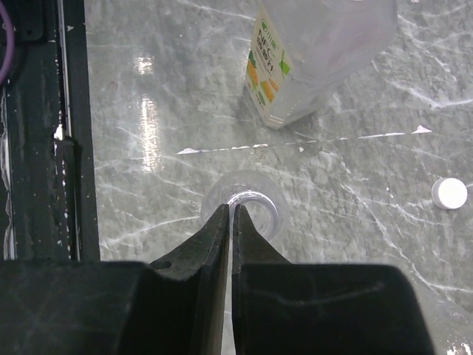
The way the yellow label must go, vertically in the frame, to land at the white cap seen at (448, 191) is down.
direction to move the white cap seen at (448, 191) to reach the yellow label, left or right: left
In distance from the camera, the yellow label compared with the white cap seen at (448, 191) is closer.
